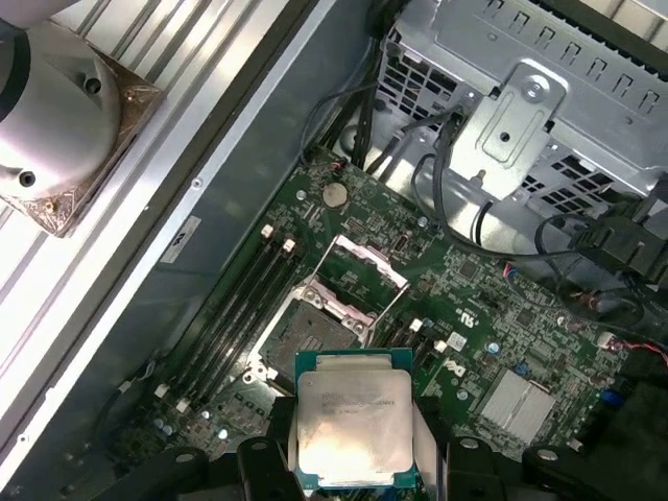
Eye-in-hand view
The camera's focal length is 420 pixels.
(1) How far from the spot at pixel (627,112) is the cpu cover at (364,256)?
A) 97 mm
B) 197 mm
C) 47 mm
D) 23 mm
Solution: B
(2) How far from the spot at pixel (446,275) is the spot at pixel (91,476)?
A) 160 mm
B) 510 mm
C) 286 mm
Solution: C
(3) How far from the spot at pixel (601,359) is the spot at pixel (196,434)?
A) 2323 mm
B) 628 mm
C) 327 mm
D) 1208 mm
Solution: C
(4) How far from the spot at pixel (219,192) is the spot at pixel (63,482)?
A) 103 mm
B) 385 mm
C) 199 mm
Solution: C
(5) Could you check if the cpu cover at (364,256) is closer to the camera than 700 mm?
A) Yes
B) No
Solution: A
